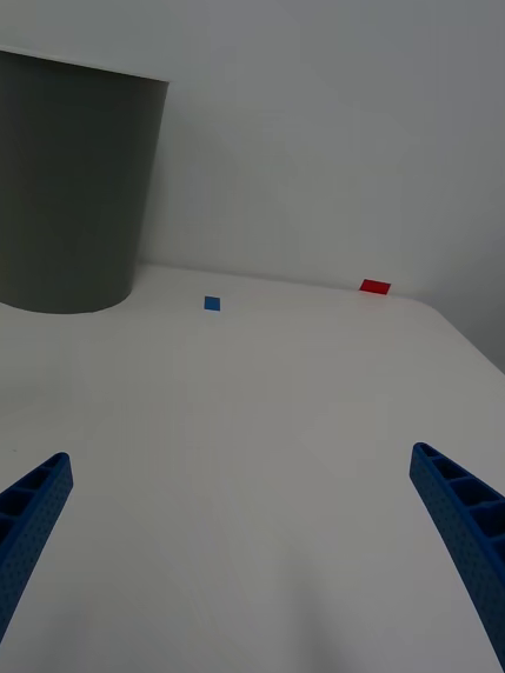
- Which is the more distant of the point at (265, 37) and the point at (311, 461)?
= point at (265, 37)
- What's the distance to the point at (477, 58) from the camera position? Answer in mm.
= 547
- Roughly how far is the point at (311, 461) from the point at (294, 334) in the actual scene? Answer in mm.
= 204
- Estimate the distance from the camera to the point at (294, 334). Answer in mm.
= 519
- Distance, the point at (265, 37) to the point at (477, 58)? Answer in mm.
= 255
